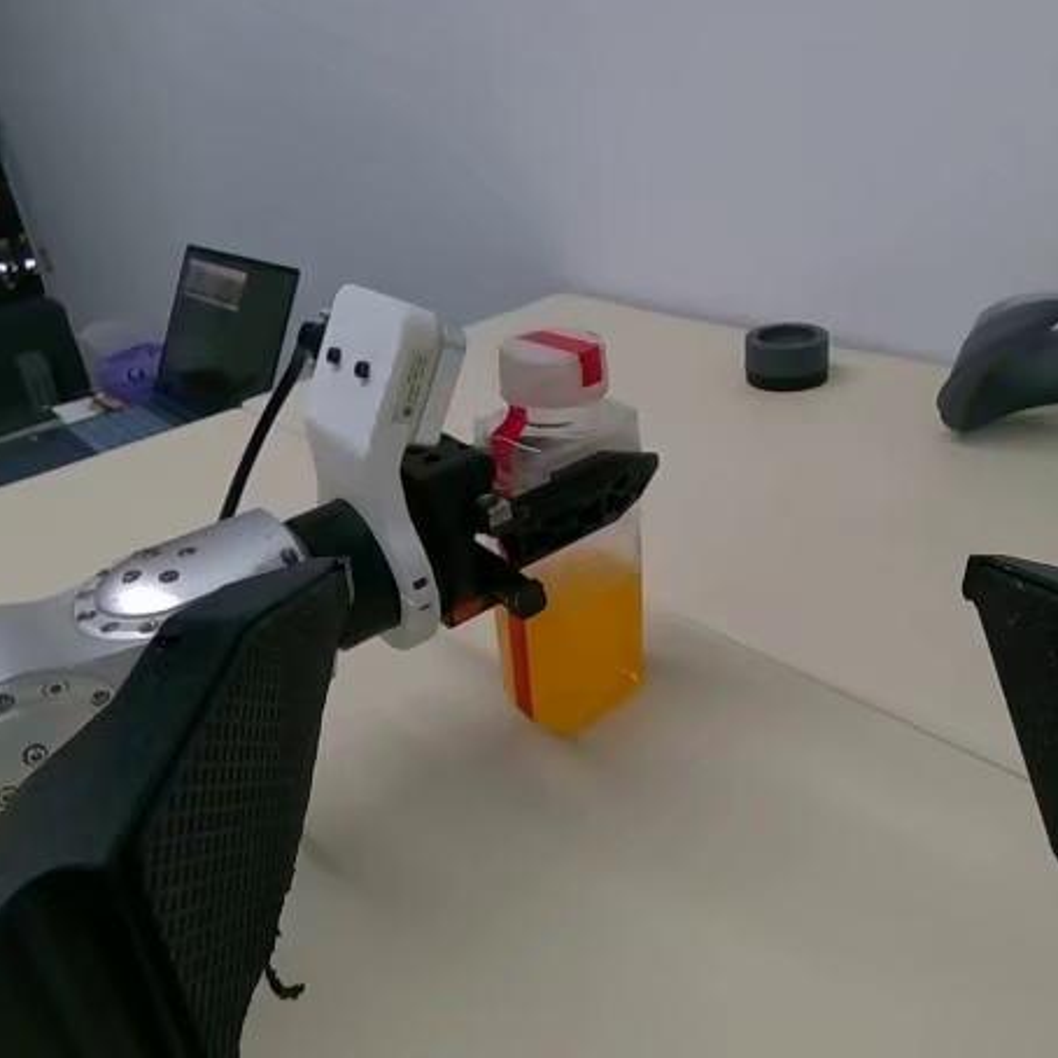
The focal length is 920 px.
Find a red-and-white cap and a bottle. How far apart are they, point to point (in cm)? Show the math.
Red-and-white cap: pixel (555, 369), depth ≈ 30.9 cm
Bottle: pixel (574, 660), depth ≈ 36.4 cm
Gap across the image ≈ 10.8 cm
Depth gap = 36.4 - 30.9 = 5.5 cm
Distance = sqrt(gap across the image^2 + depth gap^2) = sqrt(10.8^2 + 5.5^2) = 12.1 cm
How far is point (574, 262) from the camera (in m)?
0.906
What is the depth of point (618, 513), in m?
0.347
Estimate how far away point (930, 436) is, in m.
0.579
